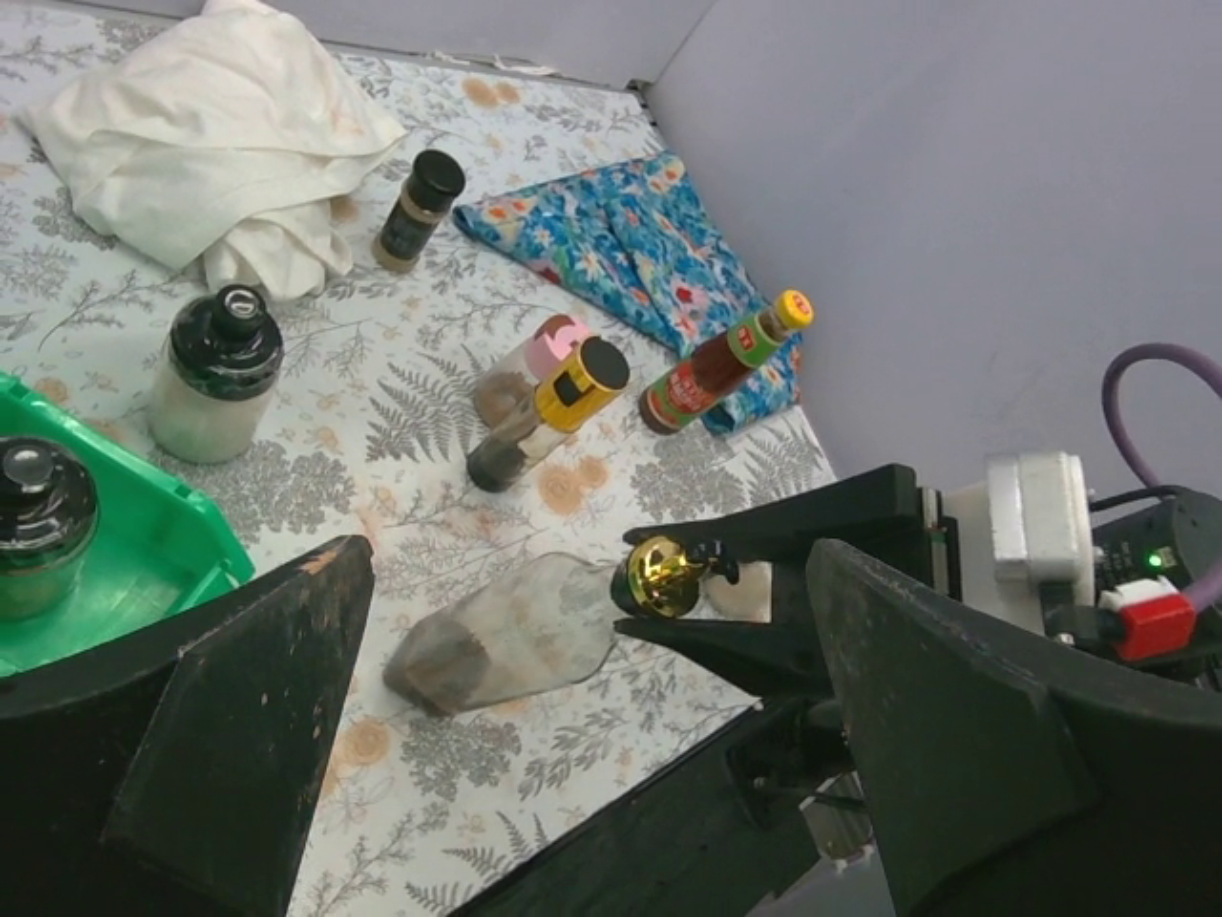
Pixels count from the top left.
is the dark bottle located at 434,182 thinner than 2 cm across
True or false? false
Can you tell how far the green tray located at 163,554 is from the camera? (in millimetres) 442 mm
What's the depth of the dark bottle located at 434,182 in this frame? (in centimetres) 55.2 cm
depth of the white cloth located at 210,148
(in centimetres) 50.6 cm
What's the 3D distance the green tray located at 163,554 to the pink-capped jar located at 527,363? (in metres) 0.273 m
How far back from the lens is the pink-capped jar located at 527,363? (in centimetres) 56.5 cm
